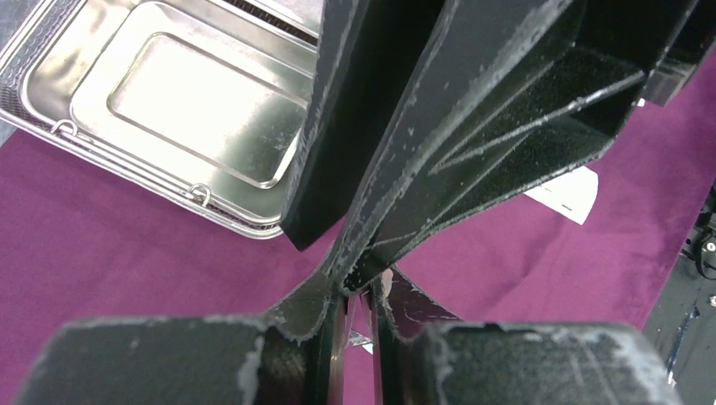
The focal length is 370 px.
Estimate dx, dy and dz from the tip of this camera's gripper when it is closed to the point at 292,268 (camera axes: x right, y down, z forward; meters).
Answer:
(-0.063, 0.041, 0.183)

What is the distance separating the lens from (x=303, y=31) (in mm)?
330

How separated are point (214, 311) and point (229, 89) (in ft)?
0.674

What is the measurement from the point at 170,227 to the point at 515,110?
328 mm

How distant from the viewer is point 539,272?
355 mm

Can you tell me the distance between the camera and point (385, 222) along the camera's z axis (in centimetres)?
7.5

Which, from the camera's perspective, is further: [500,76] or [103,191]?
[103,191]

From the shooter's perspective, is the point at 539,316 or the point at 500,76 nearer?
the point at 500,76

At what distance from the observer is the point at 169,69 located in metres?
0.343

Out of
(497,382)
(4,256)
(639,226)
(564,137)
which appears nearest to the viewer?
(497,382)

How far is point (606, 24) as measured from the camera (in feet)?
0.239

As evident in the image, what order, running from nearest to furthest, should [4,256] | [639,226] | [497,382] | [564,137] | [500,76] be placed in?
[497,382], [500,76], [564,137], [4,256], [639,226]

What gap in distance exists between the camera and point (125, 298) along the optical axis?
315 millimetres

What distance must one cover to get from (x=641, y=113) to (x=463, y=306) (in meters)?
0.289

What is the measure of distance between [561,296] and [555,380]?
0.375 meters

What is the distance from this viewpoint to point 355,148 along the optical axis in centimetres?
9.2

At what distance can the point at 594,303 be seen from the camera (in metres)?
0.355

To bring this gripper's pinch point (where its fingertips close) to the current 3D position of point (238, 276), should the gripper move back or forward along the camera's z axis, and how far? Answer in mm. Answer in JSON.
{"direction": "forward", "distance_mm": 177}

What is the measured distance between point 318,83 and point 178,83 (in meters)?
0.322

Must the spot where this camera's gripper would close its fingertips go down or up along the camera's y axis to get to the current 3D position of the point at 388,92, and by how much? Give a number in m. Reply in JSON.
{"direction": "up", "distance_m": 0.045}

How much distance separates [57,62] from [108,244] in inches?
6.19

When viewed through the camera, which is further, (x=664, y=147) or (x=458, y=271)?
(x=664, y=147)

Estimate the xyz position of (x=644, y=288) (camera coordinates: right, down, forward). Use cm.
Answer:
(28.1, 8.5, 36.1)

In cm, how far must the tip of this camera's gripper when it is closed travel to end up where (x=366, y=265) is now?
6.0

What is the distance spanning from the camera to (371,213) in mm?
74

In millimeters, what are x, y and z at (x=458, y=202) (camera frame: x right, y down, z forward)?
(24, 0, 92)

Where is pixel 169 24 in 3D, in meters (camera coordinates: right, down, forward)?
(-0.188, -0.173, 0.349)
